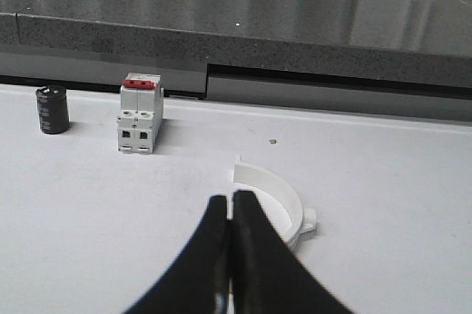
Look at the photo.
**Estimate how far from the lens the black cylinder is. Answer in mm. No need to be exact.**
465 millimetres.

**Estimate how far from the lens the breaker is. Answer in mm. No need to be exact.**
453 millimetres.

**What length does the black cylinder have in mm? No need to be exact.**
53 millimetres.

